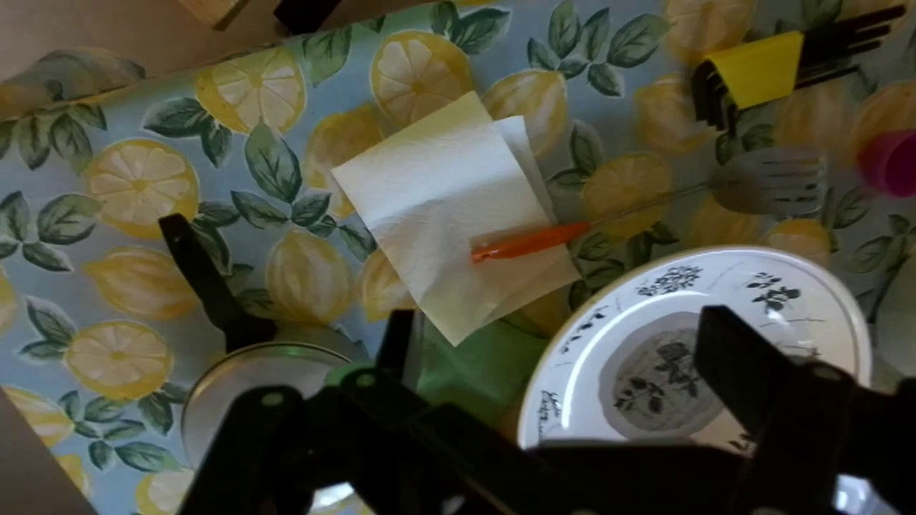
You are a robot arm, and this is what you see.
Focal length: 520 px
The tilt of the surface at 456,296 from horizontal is 26 deg.
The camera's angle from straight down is 22 deg.
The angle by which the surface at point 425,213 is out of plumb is 89 deg.
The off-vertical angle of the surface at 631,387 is 88 deg.
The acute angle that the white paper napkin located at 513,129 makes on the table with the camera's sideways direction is 61 deg.
